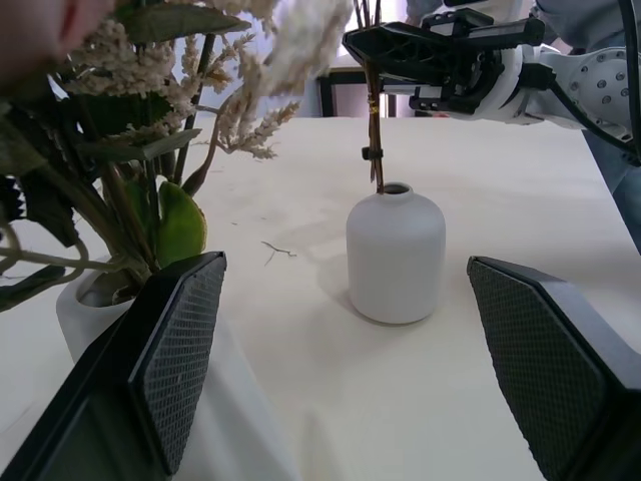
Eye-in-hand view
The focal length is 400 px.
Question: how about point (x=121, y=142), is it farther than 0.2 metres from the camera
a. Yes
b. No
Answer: b.

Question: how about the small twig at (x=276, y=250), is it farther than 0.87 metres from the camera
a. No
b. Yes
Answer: a.

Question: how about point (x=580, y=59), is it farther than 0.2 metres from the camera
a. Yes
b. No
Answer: a.

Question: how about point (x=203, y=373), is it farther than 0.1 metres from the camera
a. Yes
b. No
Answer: b.

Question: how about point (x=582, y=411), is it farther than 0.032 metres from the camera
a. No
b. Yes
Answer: b.

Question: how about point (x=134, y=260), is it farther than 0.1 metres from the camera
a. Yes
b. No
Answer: a.

